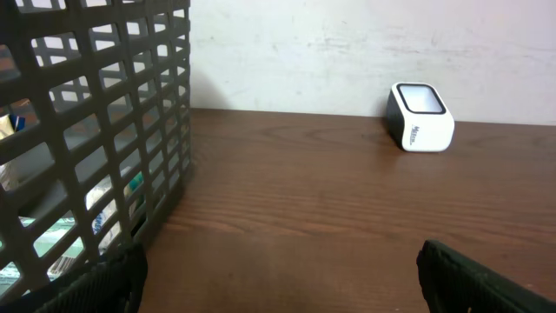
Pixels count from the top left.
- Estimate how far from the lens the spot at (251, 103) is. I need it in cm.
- 61.2 cm
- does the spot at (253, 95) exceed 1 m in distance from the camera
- nope
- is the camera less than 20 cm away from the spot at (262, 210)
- nope
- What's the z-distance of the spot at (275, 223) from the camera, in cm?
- 33.4 cm
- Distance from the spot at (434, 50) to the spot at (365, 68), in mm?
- 134 mm
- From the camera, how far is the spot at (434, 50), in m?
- 0.543 m
